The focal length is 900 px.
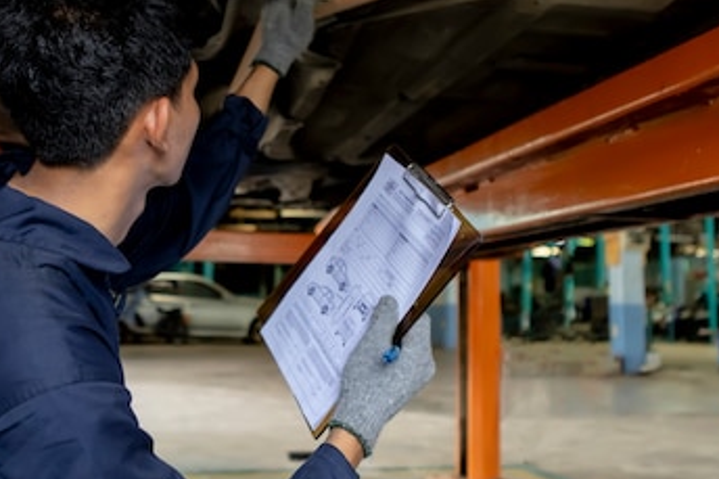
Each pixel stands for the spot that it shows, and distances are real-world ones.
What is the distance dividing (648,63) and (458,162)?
3.10 feet

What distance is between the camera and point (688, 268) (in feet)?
67.4

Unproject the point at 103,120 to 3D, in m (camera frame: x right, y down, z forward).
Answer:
(-0.30, -0.14, 1.03)

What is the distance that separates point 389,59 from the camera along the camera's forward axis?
306cm

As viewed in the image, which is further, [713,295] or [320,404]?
[713,295]

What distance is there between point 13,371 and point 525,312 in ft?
48.3

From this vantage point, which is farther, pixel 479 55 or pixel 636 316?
pixel 636 316

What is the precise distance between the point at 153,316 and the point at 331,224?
11331 millimetres

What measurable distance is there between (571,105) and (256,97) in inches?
31.2

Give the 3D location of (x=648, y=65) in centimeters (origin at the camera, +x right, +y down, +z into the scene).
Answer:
(59, -36, 185)

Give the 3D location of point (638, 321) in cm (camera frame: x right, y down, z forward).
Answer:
(302, 88, 990)

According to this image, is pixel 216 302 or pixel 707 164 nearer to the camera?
pixel 707 164

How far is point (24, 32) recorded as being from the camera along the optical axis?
39.5 inches

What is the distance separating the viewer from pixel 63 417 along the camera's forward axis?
84cm

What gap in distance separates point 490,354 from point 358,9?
1.99 m

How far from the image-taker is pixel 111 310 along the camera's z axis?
1071 mm

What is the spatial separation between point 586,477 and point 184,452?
2.00 metres

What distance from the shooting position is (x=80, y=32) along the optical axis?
101 centimetres

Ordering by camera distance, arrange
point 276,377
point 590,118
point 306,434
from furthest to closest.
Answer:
point 276,377
point 306,434
point 590,118

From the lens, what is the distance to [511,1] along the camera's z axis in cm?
242

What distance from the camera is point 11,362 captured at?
2.82 feet

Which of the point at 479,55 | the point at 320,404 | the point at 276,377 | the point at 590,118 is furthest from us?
the point at 276,377

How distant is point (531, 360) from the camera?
10.6m
